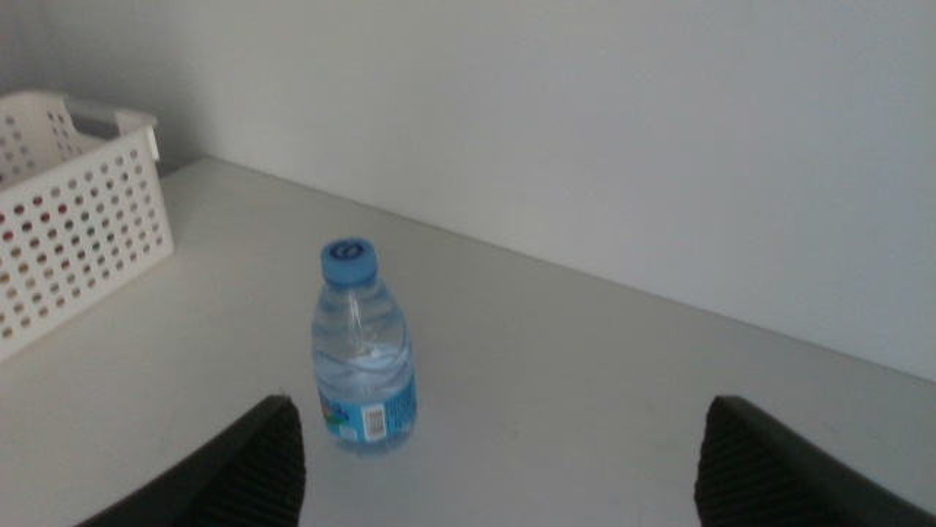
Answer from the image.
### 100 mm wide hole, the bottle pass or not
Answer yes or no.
yes

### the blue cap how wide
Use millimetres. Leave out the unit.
30

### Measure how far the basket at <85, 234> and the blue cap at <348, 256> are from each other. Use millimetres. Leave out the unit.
307

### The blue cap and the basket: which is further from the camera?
basket

